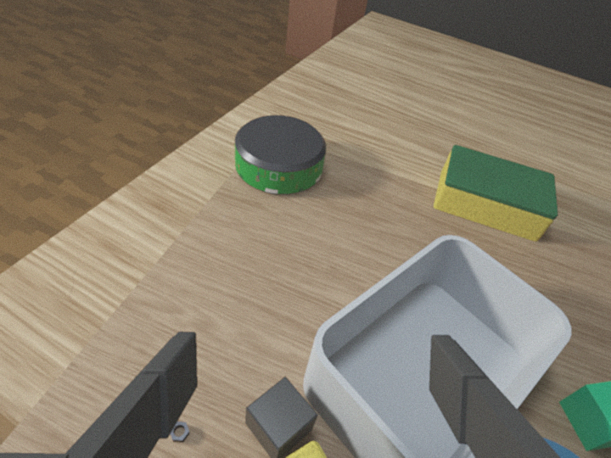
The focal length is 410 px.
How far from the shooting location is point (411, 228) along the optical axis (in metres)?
0.369

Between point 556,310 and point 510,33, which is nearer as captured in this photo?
point 556,310

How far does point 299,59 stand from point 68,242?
6.511ft

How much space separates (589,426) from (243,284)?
24.0 cm

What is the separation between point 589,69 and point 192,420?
2.348 ft

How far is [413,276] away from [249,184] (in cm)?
17.0

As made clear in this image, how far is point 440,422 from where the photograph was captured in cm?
25.4

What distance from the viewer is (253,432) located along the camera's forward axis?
0.237 metres

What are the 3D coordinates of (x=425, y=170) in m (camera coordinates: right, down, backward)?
(0.126, -0.062, -0.433)

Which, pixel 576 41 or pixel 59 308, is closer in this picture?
pixel 59 308

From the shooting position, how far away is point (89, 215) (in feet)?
1.112

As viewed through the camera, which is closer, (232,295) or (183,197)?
(232,295)

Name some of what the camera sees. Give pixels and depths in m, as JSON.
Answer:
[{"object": "sponge", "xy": [497, 192], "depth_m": 0.360}, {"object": "can", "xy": [279, 154], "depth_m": 0.363}, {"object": "bin", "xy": [400, 343], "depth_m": 0.288}, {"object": "nut", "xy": [182, 437], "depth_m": 0.230}, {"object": "cube", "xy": [280, 418], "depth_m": 0.221}]

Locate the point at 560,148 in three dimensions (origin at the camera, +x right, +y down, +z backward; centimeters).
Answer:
(30.4, -9.7, -49.3)

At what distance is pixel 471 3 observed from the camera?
645 mm

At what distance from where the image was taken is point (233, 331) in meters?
0.283

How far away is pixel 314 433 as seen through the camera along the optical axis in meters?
0.244

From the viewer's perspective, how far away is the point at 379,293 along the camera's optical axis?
0.259 meters
